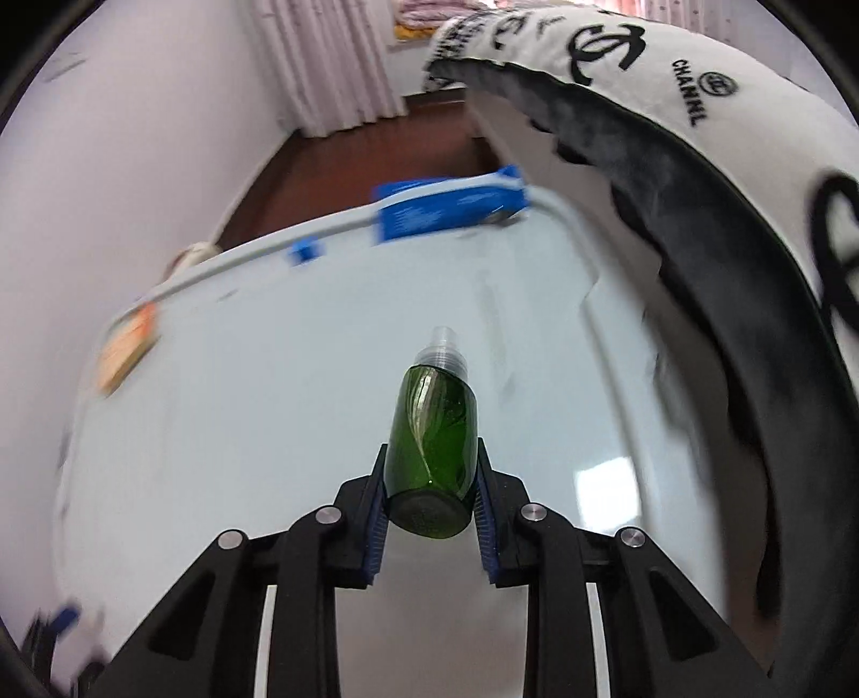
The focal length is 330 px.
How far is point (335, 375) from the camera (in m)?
0.211
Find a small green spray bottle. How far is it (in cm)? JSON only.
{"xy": [430, 461], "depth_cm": 9.0}
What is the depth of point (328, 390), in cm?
20.7
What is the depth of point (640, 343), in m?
0.174
